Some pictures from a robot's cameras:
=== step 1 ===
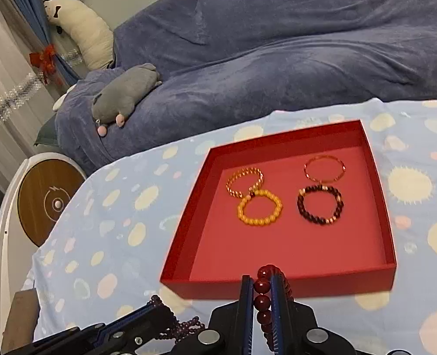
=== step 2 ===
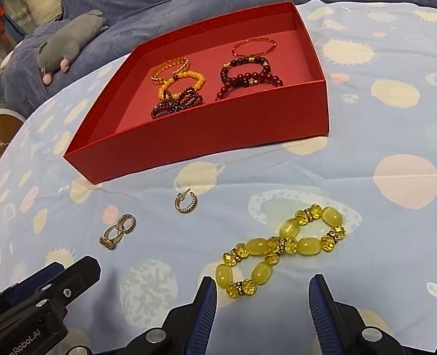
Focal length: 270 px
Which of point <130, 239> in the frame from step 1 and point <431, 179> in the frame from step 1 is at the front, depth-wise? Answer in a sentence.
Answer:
It's point <431, 179> in the frame from step 1.
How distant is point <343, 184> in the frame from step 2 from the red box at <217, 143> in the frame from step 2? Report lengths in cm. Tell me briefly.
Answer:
Best guess: 10.0 cm.
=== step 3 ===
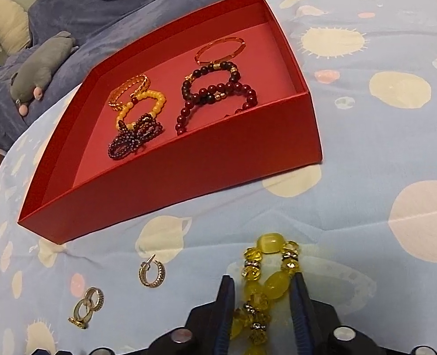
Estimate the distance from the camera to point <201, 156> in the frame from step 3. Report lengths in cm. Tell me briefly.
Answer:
Close to 14.0 cm.
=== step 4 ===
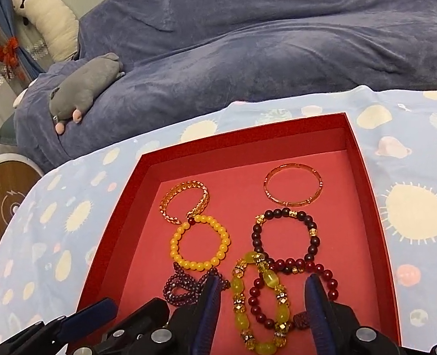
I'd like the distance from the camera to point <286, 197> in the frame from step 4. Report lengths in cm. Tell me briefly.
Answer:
Approximately 25.4 cm.
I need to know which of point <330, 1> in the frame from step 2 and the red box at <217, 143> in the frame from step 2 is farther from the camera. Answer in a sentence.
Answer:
Point <330, 1> in the frame from step 2 is the more distant one.
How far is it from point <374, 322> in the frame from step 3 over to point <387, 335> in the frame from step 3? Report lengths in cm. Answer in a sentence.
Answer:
I'd say 0.9 cm.
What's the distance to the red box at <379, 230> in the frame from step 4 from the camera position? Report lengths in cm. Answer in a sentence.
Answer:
The red box at <379, 230> in the frame from step 4 sits about 14.5 cm away.
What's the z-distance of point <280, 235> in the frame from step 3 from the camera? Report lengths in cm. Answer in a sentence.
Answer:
Its depth is about 13.1 cm.
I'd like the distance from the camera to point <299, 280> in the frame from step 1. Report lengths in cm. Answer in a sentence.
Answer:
It's 21.2 cm away.
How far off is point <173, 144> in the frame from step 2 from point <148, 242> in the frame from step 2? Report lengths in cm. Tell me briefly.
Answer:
Somewhere around 8.0 cm.
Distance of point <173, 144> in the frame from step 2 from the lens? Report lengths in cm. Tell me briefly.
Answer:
About 21.8 cm.
